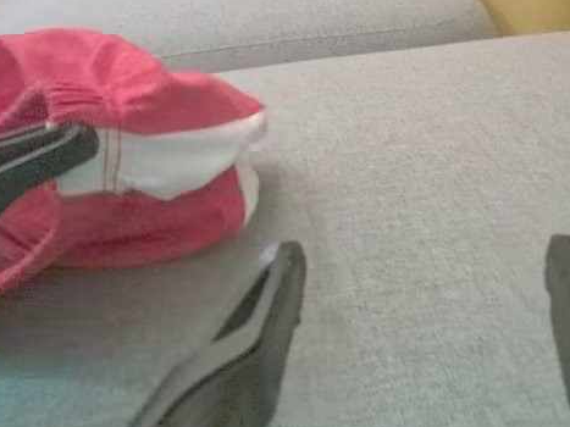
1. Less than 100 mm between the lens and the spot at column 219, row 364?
Yep.
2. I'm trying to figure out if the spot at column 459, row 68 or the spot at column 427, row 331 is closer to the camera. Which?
The spot at column 427, row 331.
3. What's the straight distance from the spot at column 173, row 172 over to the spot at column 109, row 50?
48 mm.
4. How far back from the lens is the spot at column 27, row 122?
193 mm.
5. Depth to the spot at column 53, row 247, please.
211 mm.
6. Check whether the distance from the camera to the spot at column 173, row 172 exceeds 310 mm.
Nope.
